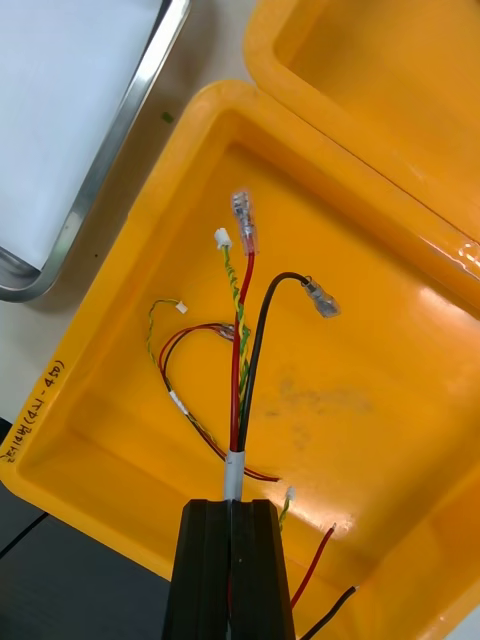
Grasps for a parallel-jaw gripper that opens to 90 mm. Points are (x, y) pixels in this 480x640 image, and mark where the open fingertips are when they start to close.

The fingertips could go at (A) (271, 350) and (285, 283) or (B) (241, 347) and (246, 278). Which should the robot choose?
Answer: A

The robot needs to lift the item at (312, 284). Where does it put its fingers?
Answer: [[237, 323], [358, 284]]

